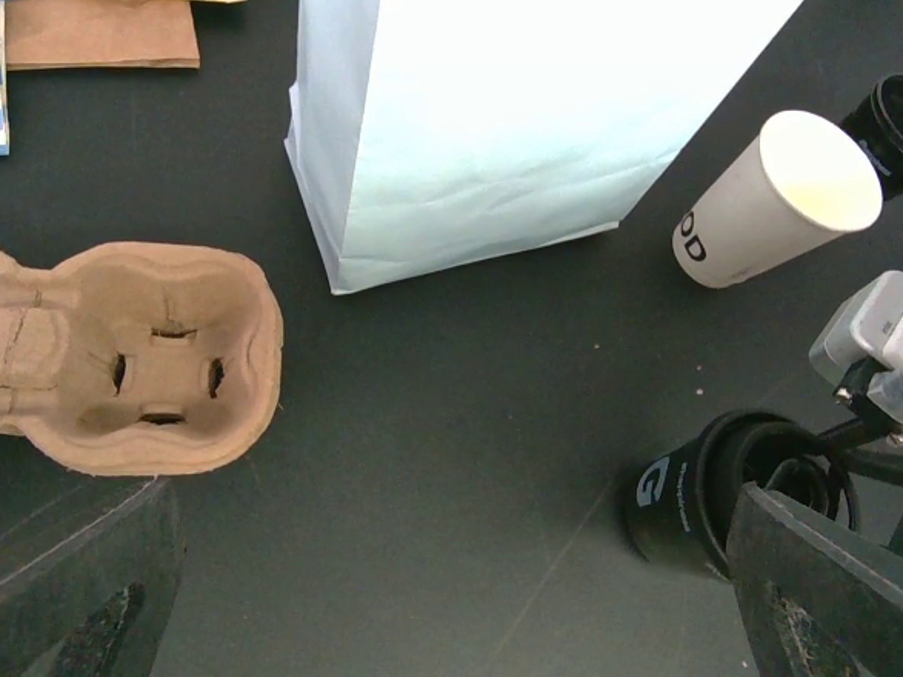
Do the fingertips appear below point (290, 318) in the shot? yes
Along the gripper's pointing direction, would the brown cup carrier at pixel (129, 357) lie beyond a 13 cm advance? yes
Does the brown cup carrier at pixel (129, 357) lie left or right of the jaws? left
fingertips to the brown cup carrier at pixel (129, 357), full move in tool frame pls 16.6 cm left, then 7.9 cm down, then 18.7 cm forward
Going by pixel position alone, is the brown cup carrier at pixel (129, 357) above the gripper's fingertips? yes
